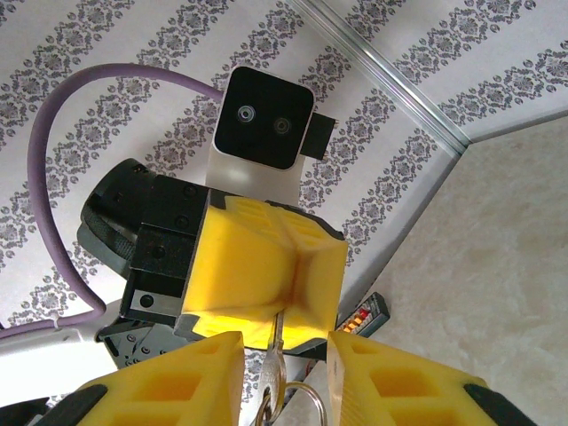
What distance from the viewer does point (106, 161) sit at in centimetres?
67.0

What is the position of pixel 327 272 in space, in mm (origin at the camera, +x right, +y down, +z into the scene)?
(13, 16, 102)

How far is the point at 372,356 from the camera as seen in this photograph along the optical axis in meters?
0.075

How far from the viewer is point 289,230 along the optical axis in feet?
0.375

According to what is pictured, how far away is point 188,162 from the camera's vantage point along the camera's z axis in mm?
698

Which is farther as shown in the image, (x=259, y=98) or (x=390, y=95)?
(x=390, y=95)

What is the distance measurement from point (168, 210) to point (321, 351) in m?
0.096

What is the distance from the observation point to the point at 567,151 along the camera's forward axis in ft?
1.596

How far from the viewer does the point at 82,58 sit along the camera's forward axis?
0.660 m

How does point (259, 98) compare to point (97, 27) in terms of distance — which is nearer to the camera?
point (259, 98)

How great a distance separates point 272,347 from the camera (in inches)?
4.04

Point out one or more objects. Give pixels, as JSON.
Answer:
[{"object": "ring", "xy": [300, 398]}]

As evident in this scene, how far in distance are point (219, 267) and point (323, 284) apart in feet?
0.098

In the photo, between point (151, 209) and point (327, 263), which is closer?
point (327, 263)

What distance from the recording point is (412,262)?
633 mm

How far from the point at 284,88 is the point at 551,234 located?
1.366 ft

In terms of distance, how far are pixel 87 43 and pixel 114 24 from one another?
63 mm

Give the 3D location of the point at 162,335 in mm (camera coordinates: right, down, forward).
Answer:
(-84, 81, 239)
